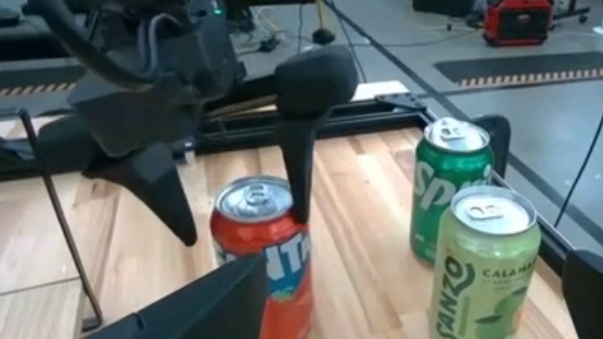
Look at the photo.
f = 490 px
Q1. would 40 centimeters of forward travel leave the gripper short of the green can at (488, 229)
(yes/no)
A1. No.

Q2. how far ahead along the gripper direction is the red can at (255, 227)
In centimeters, please.
A2. 17.8 centimeters in the pointing direction.

